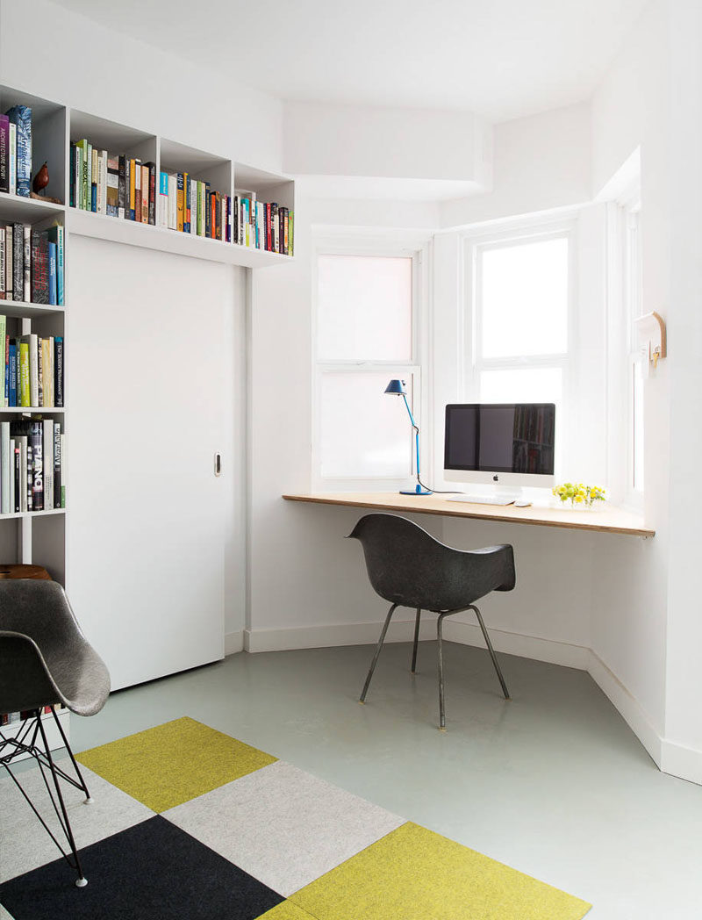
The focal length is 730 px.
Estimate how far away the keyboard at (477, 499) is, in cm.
365.2
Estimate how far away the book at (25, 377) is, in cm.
267.8
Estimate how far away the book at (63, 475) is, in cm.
279.1
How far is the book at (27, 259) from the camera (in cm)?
268.6
